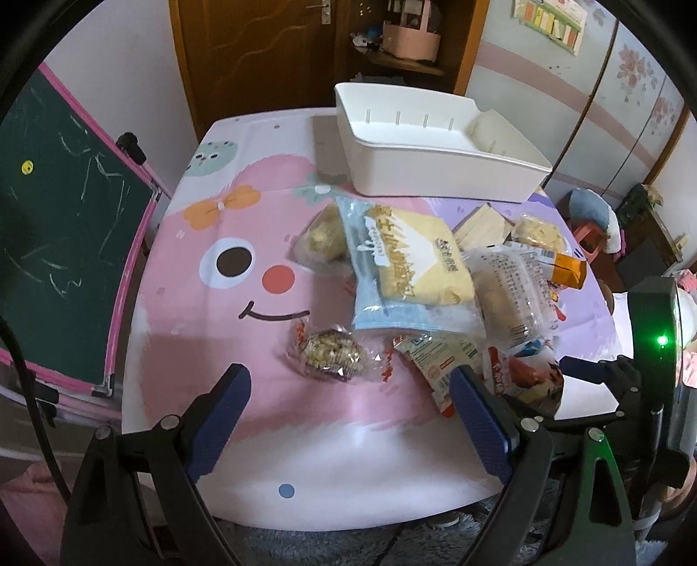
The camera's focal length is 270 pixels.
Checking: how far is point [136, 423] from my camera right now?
18.1 cm
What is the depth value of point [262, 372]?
22.2 cm
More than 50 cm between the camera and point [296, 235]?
No
